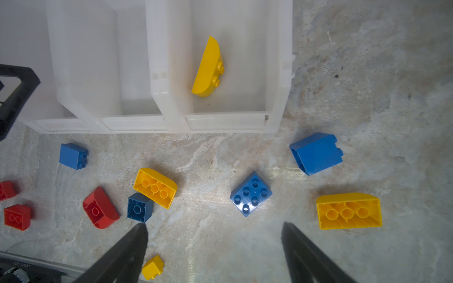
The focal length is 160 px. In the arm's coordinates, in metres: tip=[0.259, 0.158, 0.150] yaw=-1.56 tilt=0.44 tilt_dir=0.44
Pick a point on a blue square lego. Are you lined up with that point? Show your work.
Blue square lego: pixel (251, 193)
Where the gripper would land: (238, 172)
Offset right in the image ≈ 0.019 m
Offset up in the image ≈ -0.021 m
Image right, in the arm's axes = (cos(yaw), sin(yaw)) = (cos(-1.56), sin(-1.56)) = (0.011, -1.000)
Image up, in the arm's axes = (-sin(yaw), cos(yaw)) = (1.000, 0.011)
Move = offset right · image right + offset up · image up = 0.019 · (0.011, -1.000) + (-0.021) · (1.000, 0.011) = (-0.021, -0.019) m
Target = tip + move = (0.259, 0.158) + (-0.021, -0.019) = (0.238, 0.139) m
Length of the move = √((-0.021)² + (-0.019)²) = 0.028 m
Lined up (within 0.02 m)? 0.028 ≥ 0.02, so no
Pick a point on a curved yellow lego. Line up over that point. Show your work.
Curved yellow lego: pixel (208, 68)
Where the gripper would land: (238, 172)
Offset right in the image ≈ -0.033 m
Offset up in the image ≈ 0.124 m
Image right, in the arm's axes = (cos(yaw), sin(yaw)) = (cos(-1.56), sin(-1.56)) = (0.011, -1.000)
Image up, in the arm's axes = (-sin(yaw), cos(yaw)) = (1.000, 0.011)
Move = offset right · image right + offset up · image up = -0.033 · (0.011, -1.000) + 0.124 · (1.000, 0.011) = (0.124, 0.034) m
Target = tip + move = (0.259, 0.158) + (0.124, 0.034) = (0.383, 0.192) m
Length of the move = √(0.124² + 0.034²) = 0.129 m
Already lined up (within 0.02 m)? 0.129 ≥ 0.02, so no
